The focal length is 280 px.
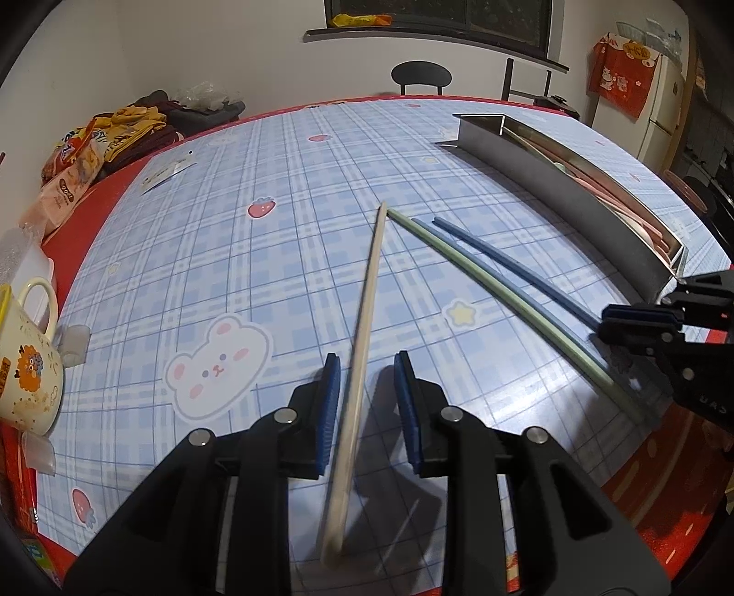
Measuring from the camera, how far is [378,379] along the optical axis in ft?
0.416

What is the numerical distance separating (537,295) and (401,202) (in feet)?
0.408

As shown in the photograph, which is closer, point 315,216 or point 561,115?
point 315,216

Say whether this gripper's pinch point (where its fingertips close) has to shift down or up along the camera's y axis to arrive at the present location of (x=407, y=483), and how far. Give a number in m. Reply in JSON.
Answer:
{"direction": "down", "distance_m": 0.043}

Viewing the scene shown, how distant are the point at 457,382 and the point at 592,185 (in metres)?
0.268

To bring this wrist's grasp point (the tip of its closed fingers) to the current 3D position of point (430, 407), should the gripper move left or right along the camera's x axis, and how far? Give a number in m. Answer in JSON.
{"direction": "right", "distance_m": 0.021}

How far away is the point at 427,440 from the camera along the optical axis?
0.071 meters

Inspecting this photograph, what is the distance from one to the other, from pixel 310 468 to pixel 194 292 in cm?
14.9

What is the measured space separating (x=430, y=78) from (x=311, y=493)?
1260 millimetres

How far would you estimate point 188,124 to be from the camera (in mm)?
641

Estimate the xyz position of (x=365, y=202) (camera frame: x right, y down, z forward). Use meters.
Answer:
(-0.001, -0.072, 0.215)

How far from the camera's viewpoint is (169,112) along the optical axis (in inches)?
23.19

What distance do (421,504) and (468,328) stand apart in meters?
0.091

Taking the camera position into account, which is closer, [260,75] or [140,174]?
[140,174]

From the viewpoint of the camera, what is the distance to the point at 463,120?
255 mm

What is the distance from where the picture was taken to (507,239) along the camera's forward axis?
0.186 metres

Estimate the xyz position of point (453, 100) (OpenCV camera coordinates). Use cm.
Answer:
(18.1, -40.5, 47.0)

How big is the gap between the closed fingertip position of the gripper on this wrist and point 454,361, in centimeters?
4.3

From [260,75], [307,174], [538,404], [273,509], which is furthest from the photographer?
[260,75]

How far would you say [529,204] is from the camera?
0.715 ft

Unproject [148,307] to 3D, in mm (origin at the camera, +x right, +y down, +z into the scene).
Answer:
(-154, 10, 156)

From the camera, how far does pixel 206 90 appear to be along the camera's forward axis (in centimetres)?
65.2

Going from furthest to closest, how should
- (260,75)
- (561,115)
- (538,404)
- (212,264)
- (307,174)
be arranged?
(260,75)
(561,115)
(307,174)
(212,264)
(538,404)

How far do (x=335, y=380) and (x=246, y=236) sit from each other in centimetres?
14.2

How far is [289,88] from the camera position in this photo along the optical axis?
0.921m

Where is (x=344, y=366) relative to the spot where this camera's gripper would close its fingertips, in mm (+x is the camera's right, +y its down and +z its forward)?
(-11, 0, 1)

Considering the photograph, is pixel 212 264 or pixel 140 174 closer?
pixel 212 264
